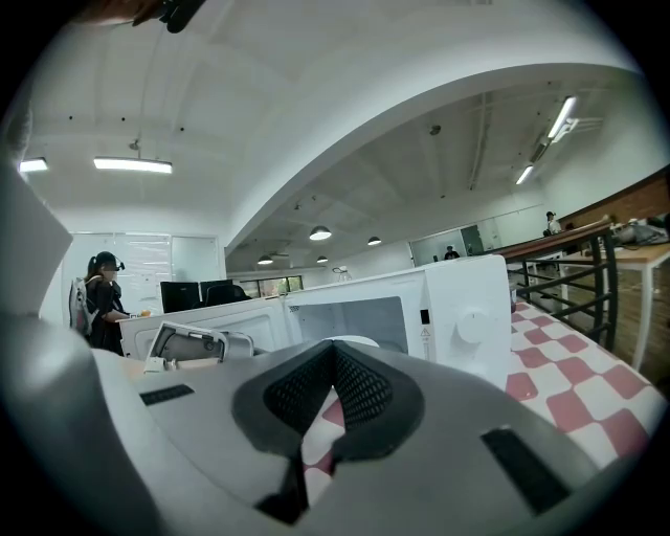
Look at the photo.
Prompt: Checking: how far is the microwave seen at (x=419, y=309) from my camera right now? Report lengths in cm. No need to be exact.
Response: 21 cm.

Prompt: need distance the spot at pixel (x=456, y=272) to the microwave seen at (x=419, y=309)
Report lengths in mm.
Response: 80 mm.

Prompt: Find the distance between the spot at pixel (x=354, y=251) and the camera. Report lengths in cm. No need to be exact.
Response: 617 cm.

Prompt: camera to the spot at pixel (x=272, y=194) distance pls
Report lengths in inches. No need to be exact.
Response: 68 in.

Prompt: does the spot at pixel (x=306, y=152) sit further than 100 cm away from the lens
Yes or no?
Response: Yes.

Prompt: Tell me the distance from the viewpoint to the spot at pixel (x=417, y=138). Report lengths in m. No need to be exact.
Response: 2.45 m.

